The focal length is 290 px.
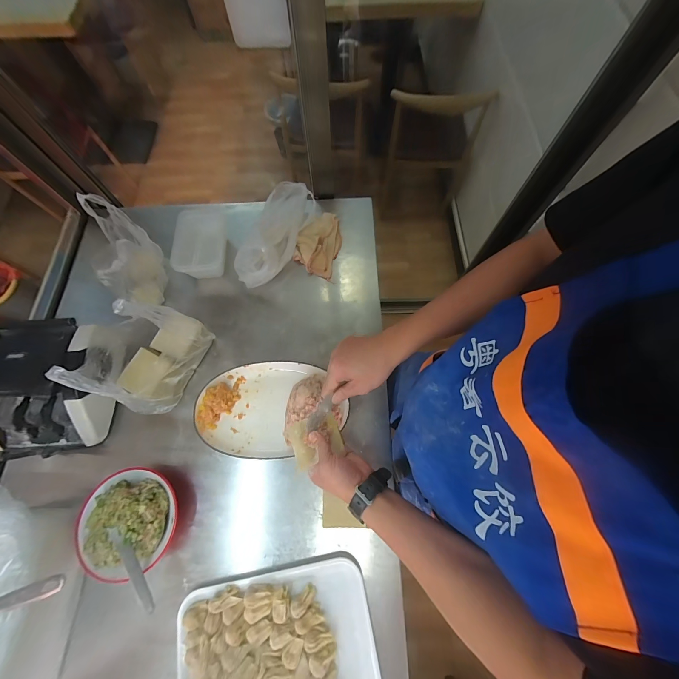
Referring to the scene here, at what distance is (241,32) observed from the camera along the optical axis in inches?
20.24

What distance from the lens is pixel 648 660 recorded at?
0.496ft

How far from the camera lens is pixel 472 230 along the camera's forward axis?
202.7 cm

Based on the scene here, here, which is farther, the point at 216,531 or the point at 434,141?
the point at 434,141

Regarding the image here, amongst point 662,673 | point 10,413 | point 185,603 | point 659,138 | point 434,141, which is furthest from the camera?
point 434,141

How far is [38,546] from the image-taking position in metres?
0.43

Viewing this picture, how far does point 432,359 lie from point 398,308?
1.15 metres

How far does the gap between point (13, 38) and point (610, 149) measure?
2718 mm

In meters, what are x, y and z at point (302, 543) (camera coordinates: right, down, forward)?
(-0.070, 0.390, 0.559)

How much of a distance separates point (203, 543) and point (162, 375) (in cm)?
33.1

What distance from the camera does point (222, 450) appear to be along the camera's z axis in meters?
0.59

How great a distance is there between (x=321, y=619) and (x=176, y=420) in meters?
0.48

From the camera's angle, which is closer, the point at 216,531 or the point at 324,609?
the point at 324,609

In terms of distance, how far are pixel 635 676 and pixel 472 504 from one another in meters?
0.13

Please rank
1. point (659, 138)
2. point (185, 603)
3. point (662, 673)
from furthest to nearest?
point (185, 603) → point (659, 138) → point (662, 673)

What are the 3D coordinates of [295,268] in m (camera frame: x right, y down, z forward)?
(-0.123, -0.199, 0.817)

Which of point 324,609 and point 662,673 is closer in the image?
point 662,673

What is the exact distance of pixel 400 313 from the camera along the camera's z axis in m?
1.65

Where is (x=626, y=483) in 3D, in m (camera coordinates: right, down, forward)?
(0.156, 0.078, 0.159)

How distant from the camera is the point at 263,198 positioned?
96.02 inches

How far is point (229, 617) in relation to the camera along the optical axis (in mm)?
499

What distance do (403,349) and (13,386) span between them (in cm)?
68.7

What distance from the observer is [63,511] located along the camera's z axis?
1.821 ft
